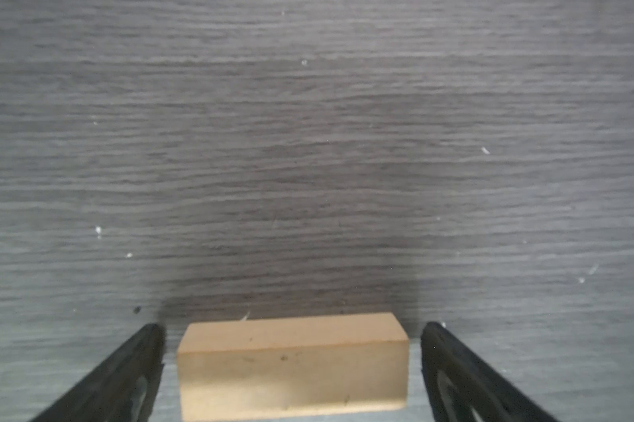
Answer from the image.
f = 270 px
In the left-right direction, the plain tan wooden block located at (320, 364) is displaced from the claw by 1cm right.
